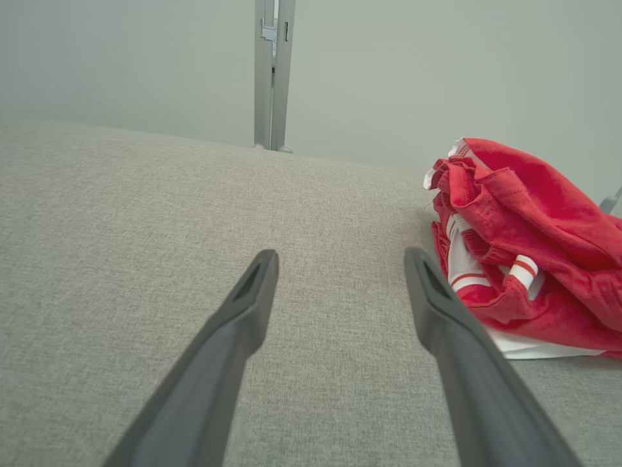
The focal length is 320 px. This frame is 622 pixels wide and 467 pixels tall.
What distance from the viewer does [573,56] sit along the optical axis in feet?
1.89

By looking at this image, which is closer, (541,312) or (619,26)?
(541,312)

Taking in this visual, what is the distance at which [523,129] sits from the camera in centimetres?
66.9

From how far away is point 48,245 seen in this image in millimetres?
239

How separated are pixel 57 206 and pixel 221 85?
1.632ft

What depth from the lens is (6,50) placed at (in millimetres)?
636

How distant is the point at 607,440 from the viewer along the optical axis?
176mm

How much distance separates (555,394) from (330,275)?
0.561ft

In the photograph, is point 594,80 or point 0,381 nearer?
point 0,381

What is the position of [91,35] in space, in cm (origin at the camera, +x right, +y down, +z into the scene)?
(-43.1, -38.8, 62.8)

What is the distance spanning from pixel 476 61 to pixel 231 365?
0.76m

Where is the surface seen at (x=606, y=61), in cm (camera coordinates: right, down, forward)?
(57.5, -33.5, 56.4)

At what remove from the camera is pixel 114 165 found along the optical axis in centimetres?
34.9

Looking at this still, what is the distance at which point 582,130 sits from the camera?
632 millimetres

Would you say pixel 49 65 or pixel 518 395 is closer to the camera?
pixel 518 395

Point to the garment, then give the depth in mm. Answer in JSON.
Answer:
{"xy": [536, 259], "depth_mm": 195}

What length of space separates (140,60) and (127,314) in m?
0.65

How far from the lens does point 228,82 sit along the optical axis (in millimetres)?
679
